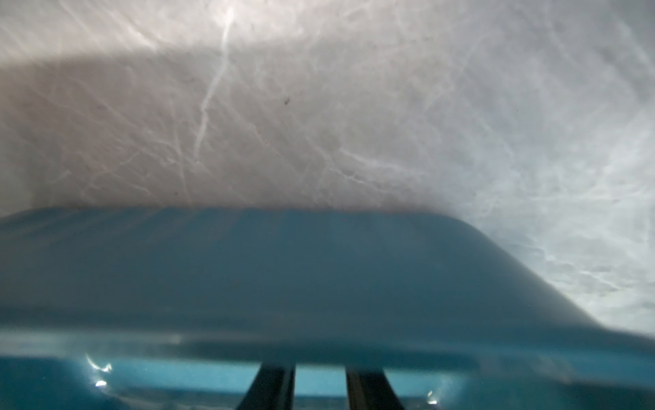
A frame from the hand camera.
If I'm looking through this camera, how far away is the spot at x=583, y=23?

Its depth is about 7 cm.

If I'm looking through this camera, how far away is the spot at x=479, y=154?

Its depth is about 9 cm.

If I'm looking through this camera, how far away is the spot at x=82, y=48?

Its depth is about 8 cm.

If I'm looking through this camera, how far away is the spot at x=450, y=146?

Its depth is about 9 cm.

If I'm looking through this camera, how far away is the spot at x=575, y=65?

Its depth is about 7 cm.

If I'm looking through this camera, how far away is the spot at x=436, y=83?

Its depth is about 8 cm.

